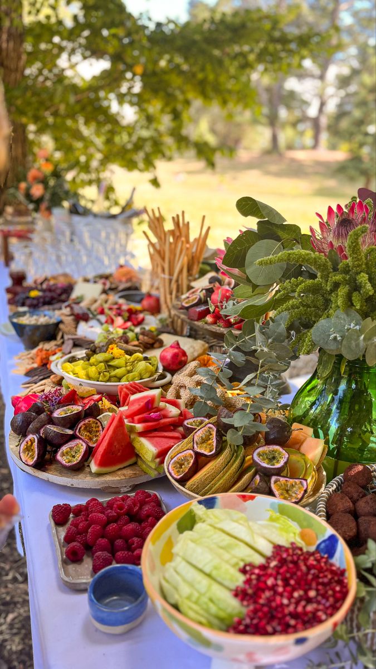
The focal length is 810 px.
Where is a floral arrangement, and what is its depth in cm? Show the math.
Pixel: (42, 186)
Opposite edges: (34, 211), (47, 150)
Size in pixels = √((47 - 34)² + (211 - 150)²) = 62 px
True size ≈ 32.7 cm
Depth = focal length · true size / size in pixels = 810 · 32.7 / 62 = 427.2 cm
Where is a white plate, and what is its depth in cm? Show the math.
Pixel: (103, 384)
Opposite edges: (52, 370), (169, 382)
Size in pixels = √((169 - 52)² + (382 - 370)²) = 118 px
True size ≈ 29.6 cm
Depth = focal length · true size / size in pixels = 810 · 29.6 / 118 = 203.2 cm
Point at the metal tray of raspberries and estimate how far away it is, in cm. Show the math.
Pixel: (83, 565)
Opposite edges: (60, 577), (146, 490)
Size in pixels = √((146 - 60)² + (577 - 490)²) = 122 px
True size ≈ 22.2 cm
Depth = focal length · true size / size in pixels = 810 · 22.2 / 122 = 147.4 cm
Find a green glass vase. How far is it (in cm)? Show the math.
Pixel: (340, 412)
Opposite edges: (338, 355), (345, 469)
Size in pixels = √((345 - 338)² + (469 - 355)²) = 114 px
True size ≈ 23.7 cm
Depth = focal length · true size / size in pixels = 810 · 23.7 / 114 = 168.4 cm
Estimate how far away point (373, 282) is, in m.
1.558
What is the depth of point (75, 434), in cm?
174.5
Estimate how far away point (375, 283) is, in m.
1.557
